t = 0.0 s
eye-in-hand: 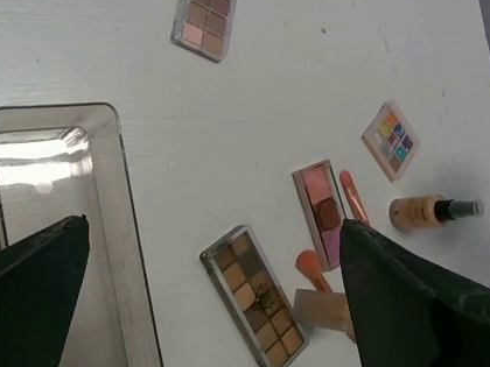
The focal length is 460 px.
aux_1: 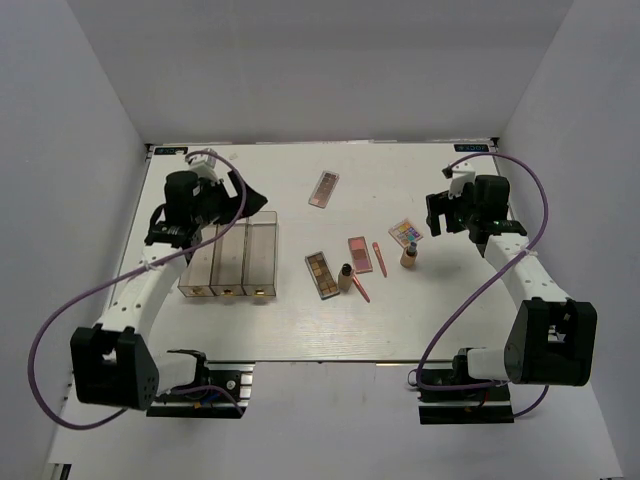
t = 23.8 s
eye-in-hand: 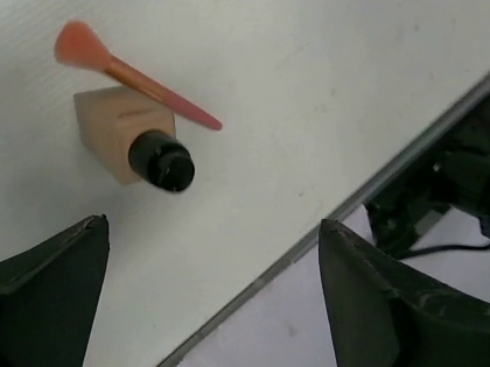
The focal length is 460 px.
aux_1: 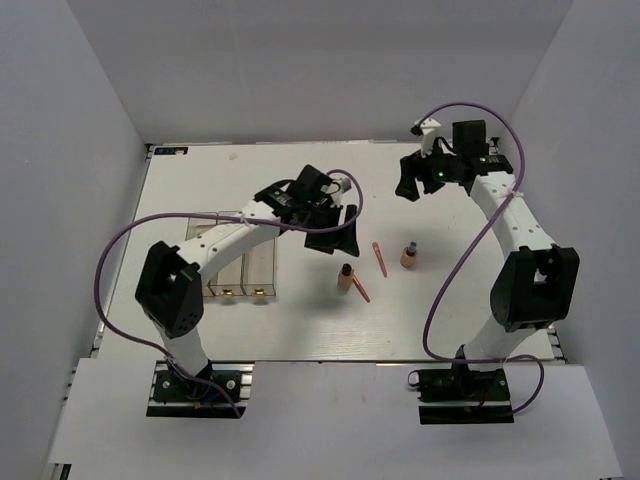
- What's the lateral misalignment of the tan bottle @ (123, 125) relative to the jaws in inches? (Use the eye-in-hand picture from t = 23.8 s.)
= left: 1.7
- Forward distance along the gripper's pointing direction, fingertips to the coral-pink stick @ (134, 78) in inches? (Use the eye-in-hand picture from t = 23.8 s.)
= 5.0
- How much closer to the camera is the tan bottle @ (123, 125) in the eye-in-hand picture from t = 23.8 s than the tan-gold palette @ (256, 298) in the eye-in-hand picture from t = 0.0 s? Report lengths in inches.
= 7.6
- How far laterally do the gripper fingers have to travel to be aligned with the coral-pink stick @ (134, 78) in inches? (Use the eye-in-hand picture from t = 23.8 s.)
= left: 1.9
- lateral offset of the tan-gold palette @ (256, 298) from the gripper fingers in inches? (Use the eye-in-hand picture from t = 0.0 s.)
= right: 1.2
